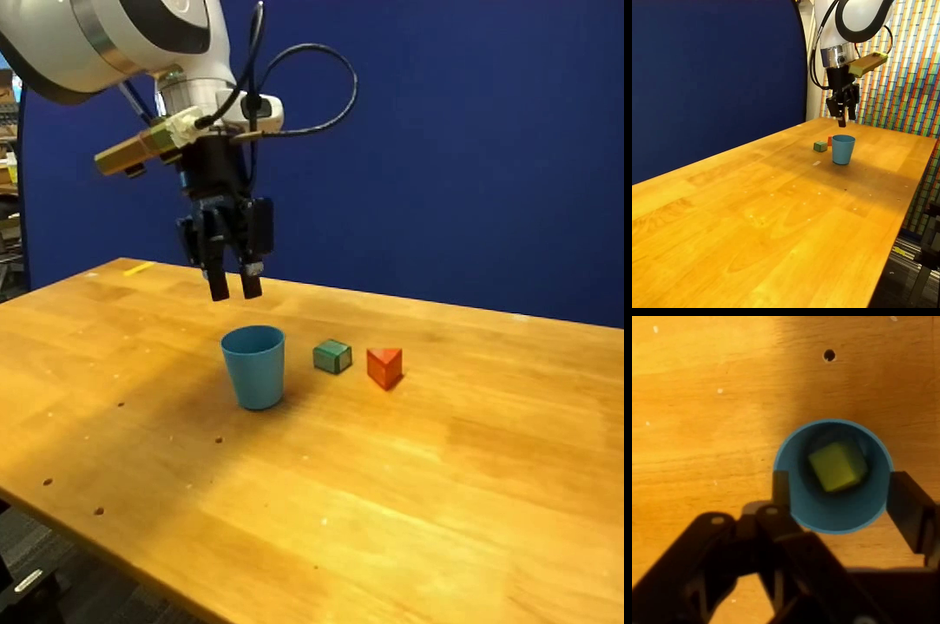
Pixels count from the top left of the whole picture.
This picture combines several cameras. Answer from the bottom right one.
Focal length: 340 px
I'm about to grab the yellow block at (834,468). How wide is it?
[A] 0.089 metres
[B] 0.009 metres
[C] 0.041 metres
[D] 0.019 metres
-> [C] 0.041 metres
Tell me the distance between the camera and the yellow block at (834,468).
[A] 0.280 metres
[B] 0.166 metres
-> [A] 0.280 metres
